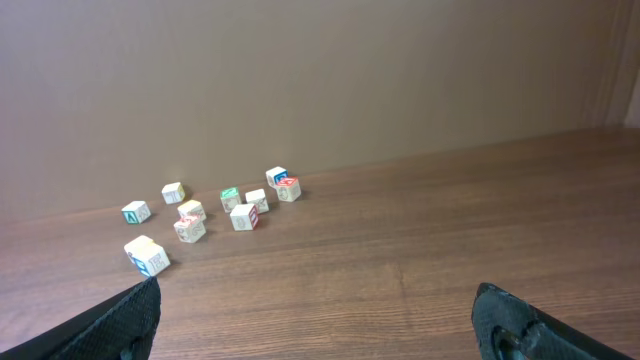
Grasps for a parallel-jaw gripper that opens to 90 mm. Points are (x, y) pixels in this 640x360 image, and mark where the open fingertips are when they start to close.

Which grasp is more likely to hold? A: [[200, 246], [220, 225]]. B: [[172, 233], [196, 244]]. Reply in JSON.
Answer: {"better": "B", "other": "misses"}

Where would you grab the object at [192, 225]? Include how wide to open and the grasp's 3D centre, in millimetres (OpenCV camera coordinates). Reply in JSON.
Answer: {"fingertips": [[172, 241], [210, 225]], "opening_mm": 59, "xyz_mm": [-194, 84, 502]}

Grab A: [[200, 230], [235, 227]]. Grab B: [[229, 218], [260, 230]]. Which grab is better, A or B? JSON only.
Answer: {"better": "B", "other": "finger_hits_object"}

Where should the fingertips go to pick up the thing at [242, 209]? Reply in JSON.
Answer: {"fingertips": [[228, 222], [264, 220]]}

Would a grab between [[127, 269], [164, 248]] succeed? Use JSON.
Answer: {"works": true}

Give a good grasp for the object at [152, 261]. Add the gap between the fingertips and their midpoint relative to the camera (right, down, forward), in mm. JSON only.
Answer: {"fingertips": [[128, 272], [167, 249]], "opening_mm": 56, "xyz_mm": [-237, 115, 454]}

